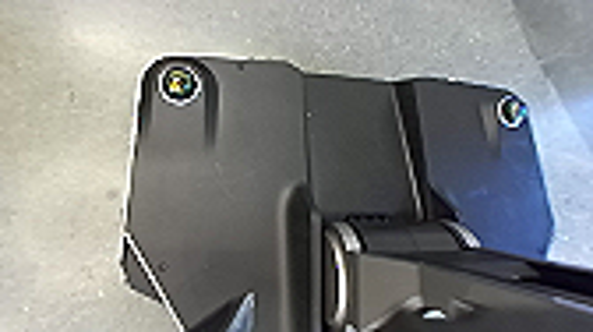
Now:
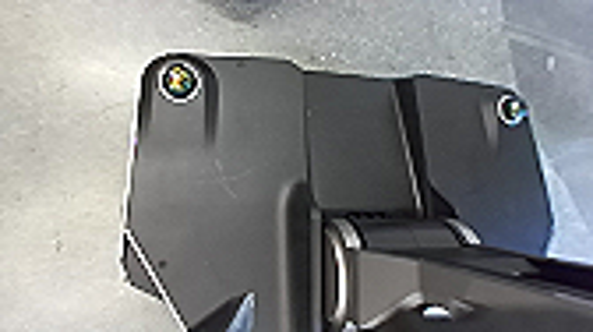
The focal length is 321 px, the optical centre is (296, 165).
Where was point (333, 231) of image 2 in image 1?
[333, 234]
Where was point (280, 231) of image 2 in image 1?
[280, 234]
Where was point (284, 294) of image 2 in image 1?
[283, 298]
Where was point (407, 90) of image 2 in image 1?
[407, 93]
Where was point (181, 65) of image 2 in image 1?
[181, 68]
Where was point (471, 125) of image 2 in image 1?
[471, 128]
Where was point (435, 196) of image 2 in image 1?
[436, 199]
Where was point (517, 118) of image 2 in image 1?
[517, 120]
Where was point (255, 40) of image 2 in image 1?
[256, 43]
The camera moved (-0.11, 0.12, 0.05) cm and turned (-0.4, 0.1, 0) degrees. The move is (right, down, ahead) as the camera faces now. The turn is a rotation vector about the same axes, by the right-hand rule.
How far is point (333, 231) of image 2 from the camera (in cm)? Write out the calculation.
Match in image 1: (333, 234)
Lens distortion: small
With the camera's turn undone = (333, 234) rotated by (0.4, -0.1, 0) degrees = (332, 232)
Shift in x = 332 - 333 = -1 px, too small to triangulate
Depth ≈ 36.3 cm
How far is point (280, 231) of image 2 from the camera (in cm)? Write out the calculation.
Match in image 1: (280, 234)
Lens distortion: small
With the camera's turn undone = (280, 234) rotated by (0.4, -0.1, 0) degrees = (279, 232)
Shift in x = 279 - 280 = -1 px, too small to triangulate
Depth ≈ 40.8 cm
